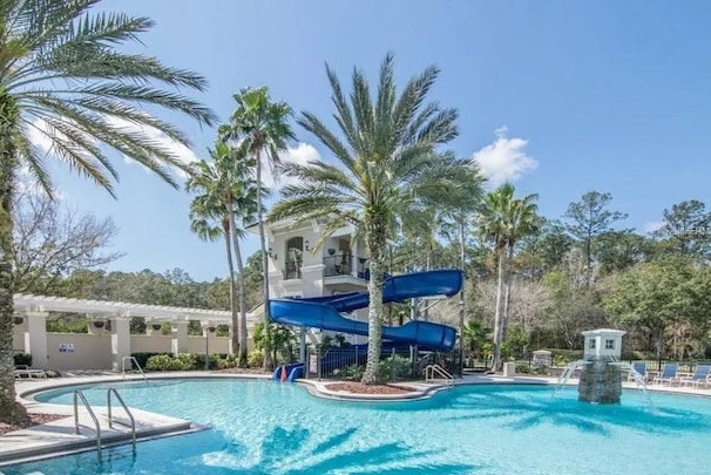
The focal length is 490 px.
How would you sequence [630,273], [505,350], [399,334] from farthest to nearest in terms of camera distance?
[630,273]
[505,350]
[399,334]

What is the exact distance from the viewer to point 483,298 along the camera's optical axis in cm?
4173

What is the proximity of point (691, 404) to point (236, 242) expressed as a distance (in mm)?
21061

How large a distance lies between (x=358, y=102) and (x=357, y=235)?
6417mm

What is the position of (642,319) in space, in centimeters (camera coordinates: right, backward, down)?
(1850, -3188, 529)

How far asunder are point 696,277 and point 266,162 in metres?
27.3

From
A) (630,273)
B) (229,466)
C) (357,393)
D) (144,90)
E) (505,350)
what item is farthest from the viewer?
(630,273)

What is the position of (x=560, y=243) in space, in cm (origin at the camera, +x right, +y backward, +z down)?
(2263, -5448, 63)

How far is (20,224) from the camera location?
26.1 metres

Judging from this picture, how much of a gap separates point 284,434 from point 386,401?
517 centimetres

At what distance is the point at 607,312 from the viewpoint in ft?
119

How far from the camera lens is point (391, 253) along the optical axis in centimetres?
3573

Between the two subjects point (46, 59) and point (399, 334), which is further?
point (399, 334)

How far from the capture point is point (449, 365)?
22938 mm

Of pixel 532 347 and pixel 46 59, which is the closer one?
pixel 46 59

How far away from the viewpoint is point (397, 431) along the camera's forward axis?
455 inches

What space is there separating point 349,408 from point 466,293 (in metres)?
30.1

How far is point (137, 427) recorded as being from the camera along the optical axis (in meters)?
9.85

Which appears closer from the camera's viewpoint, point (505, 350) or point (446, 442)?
point (446, 442)

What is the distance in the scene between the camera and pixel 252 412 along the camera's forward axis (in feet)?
45.7

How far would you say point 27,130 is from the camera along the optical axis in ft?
37.0

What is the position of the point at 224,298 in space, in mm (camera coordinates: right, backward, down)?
(-13543, -50726, 6302)

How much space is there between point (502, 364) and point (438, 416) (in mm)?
14758
